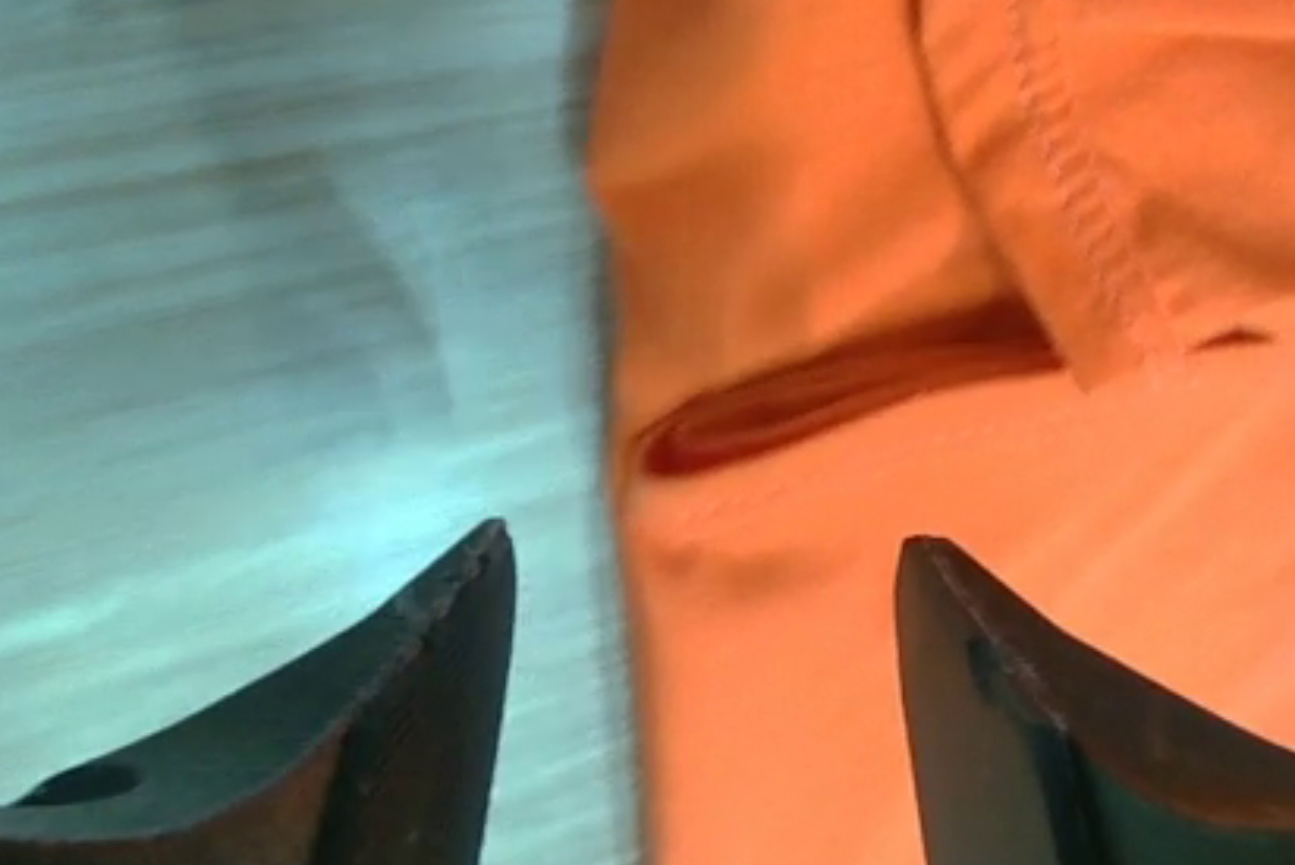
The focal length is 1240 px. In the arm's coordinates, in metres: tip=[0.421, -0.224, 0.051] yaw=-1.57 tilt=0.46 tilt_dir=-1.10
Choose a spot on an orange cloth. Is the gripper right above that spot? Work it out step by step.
Orange cloth: pixel (1133, 39)
Where the gripper would land: (636, 424)
Gap right in the image ~ 0.063 m
Gap up in the image ~ 0.049 m
Image right, in the arm's axes = (cos(yaw), sin(yaw)) = (cos(-1.57), sin(-1.57)) = (0.001, -1.000)
Image up, in the arm's axes = (-sin(yaw), cos(yaw)) = (1.000, 0.001)
Move = gap right * image right + gap up * image up = 0.063 * (0.001, -1.000) + 0.049 * (1.000, 0.001) = (0.049, -0.063) m
Target = tip + move = (0.421, -0.224) + (0.049, -0.063) = (0.470, -0.287) m
Length of the move = sqrt(0.049**2 + (-0.063)**2) = 0.080 m
Lined up (within 0.02 m)? 0.080 >= 0.02, so no
